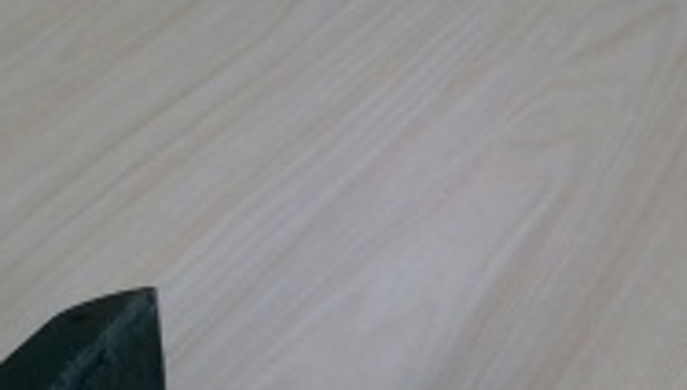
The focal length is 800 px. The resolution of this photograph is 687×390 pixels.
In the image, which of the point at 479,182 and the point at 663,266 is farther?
the point at 479,182

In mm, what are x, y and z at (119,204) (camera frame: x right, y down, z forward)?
(-79, 4, 294)

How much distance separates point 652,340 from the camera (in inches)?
10.20

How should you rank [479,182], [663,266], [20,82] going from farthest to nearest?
[20,82] > [479,182] > [663,266]

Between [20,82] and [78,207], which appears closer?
[78,207]

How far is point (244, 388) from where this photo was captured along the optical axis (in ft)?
0.819

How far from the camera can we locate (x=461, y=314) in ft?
0.871

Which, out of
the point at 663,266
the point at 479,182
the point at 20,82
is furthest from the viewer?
the point at 20,82

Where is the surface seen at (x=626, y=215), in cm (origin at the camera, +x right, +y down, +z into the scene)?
(10.6, 0.8, 29.1)

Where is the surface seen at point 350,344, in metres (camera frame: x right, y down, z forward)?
(0.003, 0.049, 0.259)

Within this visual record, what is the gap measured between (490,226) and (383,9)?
4.78 inches

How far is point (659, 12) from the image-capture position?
0.362 meters

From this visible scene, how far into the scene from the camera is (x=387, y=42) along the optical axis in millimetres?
346

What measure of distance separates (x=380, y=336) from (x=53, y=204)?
12.8 cm

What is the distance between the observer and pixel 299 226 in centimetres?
28.7

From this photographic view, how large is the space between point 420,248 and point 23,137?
156mm

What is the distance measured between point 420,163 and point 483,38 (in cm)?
7.6

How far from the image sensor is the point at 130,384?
8.6 centimetres

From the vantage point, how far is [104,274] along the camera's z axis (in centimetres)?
27.6

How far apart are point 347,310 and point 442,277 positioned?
36mm

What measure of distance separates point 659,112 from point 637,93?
0.013 m

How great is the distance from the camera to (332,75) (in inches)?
13.14

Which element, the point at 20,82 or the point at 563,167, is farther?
the point at 20,82
